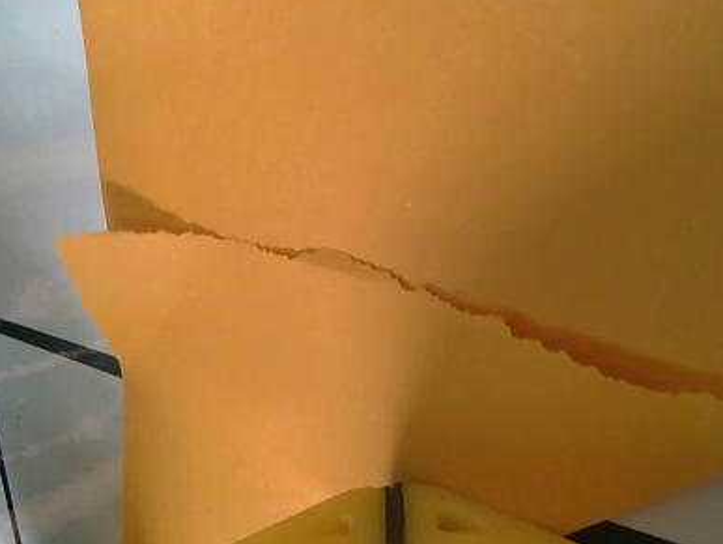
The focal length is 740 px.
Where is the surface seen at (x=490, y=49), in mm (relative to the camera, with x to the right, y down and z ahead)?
(12, -21, 70)

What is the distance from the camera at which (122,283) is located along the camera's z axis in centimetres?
12.5

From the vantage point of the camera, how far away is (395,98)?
79 millimetres

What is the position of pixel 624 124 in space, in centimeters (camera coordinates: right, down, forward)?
(2.3, -1.3, 6.4)

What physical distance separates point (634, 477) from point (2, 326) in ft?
0.47

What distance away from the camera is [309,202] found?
91 mm

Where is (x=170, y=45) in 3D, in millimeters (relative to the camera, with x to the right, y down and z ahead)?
(-26, -31, 101)

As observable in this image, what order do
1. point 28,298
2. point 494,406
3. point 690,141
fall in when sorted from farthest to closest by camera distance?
1. point 28,298
2. point 494,406
3. point 690,141

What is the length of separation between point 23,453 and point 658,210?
0.16 meters

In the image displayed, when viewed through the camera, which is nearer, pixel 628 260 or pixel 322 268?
pixel 628 260

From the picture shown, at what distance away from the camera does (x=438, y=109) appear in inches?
2.98

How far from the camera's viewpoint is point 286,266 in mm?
97

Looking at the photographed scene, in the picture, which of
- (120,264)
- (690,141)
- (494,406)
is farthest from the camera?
(120,264)

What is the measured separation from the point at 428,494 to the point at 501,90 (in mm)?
46

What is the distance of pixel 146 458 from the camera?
0.444 feet

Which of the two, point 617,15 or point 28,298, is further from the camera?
point 28,298

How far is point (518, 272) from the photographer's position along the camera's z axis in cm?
7.5

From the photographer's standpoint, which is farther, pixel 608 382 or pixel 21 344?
pixel 21 344

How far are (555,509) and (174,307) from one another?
0.215 feet

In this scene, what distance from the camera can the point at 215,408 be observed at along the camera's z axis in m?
0.12

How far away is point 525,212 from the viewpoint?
0.237 ft

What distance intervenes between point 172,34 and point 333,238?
0.122 ft

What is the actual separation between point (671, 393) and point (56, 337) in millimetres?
123
